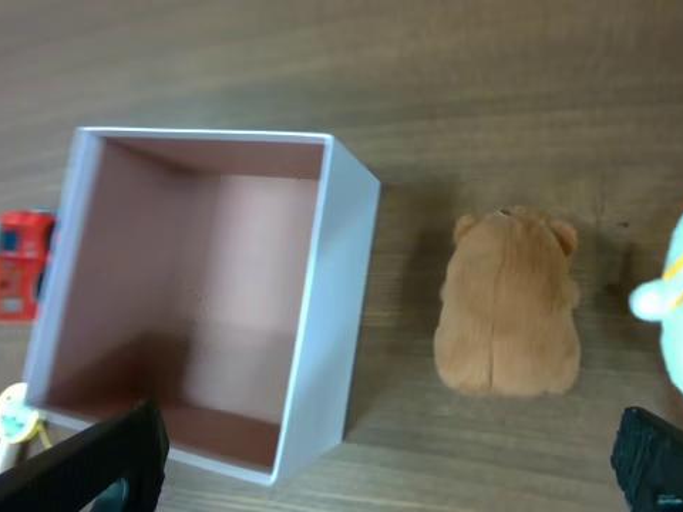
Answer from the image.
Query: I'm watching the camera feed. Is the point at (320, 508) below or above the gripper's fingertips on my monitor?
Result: Below
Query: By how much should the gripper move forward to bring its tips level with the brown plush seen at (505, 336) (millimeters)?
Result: Approximately 117 mm
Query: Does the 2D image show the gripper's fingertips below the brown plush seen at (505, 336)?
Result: Yes
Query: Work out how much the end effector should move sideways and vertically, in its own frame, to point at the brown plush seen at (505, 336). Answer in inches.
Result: Right 2.0 in, then down 2.3 in
